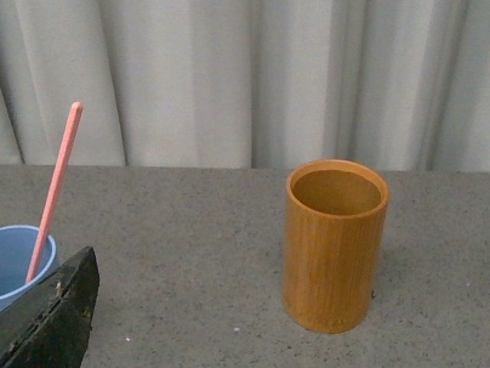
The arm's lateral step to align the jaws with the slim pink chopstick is 11.8 cm left.
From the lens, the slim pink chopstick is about 30.7 cm away.
